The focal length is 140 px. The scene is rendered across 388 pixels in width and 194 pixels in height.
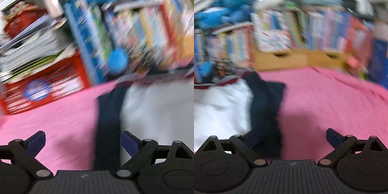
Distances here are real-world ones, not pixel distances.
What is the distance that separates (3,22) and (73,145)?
675 millimetres

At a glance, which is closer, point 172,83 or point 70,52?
point 172,83

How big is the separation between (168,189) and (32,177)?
64 millimetres

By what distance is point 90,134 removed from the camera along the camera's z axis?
0.864ft

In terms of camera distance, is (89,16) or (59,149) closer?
(59,149)

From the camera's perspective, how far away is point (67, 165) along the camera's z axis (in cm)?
20.7

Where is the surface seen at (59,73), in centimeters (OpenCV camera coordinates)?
(-11.6, -7.4, 41.9)

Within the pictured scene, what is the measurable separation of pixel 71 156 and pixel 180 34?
0.538 meters

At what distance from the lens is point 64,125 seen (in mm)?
316

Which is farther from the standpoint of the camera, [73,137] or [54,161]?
[73,137]

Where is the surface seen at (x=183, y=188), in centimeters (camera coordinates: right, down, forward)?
(4.0, 4.0, 4.2)

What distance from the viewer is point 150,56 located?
1.453ft

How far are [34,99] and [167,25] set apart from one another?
554 millimetres

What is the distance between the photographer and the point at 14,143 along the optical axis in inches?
3.26

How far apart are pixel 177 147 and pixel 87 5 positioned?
1.424ft

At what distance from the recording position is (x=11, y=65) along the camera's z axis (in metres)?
0.345

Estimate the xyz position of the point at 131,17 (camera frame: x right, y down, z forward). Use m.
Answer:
(0.124, -0.275, 0.409)

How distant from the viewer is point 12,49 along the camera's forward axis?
1.175 feet

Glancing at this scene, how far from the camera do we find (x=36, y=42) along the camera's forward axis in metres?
0.321

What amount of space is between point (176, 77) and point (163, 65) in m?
0.208

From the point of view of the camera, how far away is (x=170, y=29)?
404 mm

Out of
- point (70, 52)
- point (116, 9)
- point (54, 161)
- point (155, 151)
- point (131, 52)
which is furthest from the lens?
point (131, 52)

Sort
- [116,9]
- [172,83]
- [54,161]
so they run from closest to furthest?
[54,161], [172,83], [116,9]
